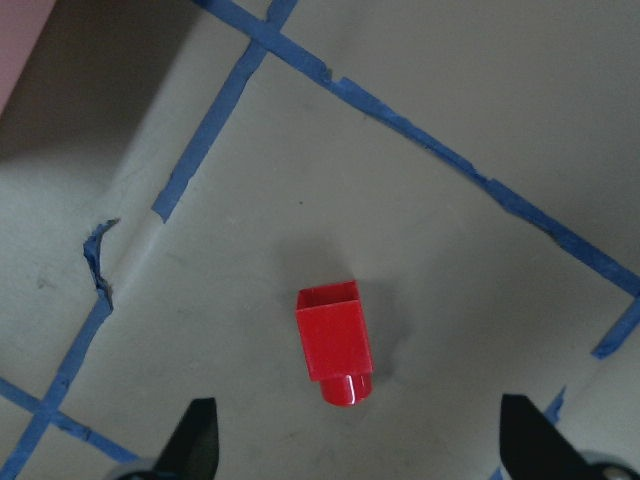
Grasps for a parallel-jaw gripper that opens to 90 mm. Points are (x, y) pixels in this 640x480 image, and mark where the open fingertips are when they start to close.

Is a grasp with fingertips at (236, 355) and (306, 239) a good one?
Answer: No

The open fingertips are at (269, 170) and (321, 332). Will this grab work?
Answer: No

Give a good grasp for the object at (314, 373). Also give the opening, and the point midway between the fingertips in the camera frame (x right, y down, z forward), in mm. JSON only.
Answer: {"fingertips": [[287, 347], [388, 329]], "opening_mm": 54, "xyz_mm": [8, 51, 241]}

